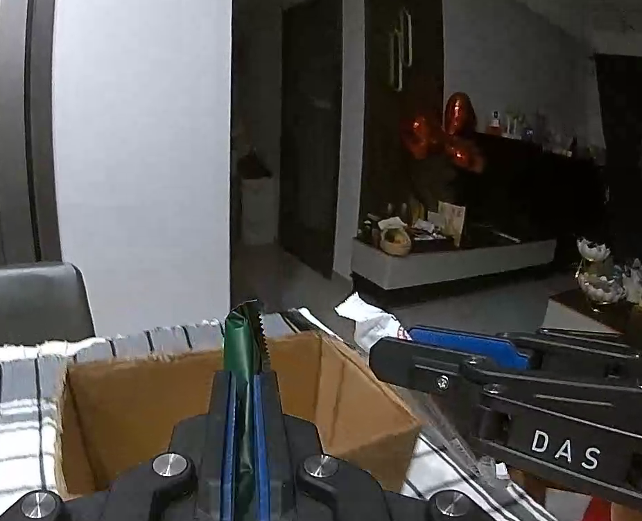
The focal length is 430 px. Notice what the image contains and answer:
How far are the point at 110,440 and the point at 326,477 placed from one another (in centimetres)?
31.7

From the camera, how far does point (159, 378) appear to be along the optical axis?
317 millimetres

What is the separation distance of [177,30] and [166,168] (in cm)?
46.9

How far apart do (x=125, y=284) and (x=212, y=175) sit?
484 mm

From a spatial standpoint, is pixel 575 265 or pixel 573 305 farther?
pixel 575 265

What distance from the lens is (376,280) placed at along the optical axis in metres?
2.53

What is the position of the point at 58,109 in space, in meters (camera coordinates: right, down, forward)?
(-0.788, -0.482, 1.075)

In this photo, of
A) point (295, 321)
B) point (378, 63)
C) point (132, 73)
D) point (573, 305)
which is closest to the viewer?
point (295, 321)

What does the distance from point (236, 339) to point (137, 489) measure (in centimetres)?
7.0

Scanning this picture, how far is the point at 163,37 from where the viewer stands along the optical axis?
3.840ft

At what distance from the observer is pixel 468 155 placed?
2.55m

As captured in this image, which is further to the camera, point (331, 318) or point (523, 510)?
point (331, 318)

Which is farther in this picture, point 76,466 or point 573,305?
point 573,305

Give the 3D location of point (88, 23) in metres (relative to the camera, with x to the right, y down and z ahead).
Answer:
(-0.684, -0.759, 1.032)

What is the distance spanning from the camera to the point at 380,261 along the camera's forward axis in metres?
2.47

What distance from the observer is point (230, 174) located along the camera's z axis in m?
1.43

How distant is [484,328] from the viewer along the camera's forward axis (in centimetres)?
241.4

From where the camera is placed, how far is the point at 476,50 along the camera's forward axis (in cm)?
278.1

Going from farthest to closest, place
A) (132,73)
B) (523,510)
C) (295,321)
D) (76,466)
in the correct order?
(132,73) → (295,321) → (523,510) → (76,466)

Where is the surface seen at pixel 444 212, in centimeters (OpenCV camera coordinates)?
(82.5, -31.6, 273.2)

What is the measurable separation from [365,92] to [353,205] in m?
0.73

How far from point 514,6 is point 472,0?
1.851ft

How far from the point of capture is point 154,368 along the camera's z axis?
31.3cm
